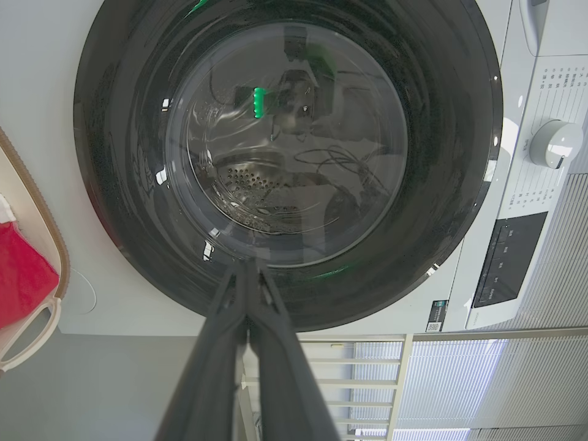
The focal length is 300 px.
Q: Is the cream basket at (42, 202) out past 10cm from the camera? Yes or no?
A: Yes
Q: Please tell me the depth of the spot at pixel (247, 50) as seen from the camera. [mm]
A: Roughly 307mm
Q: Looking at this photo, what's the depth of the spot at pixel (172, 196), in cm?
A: Roughly 35.7cm
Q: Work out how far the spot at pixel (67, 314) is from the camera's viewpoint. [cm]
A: Roughly 46.5cm
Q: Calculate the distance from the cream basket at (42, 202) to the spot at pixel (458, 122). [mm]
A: Roughly 493mm
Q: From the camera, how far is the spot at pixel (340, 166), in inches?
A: Roughly 14.4in
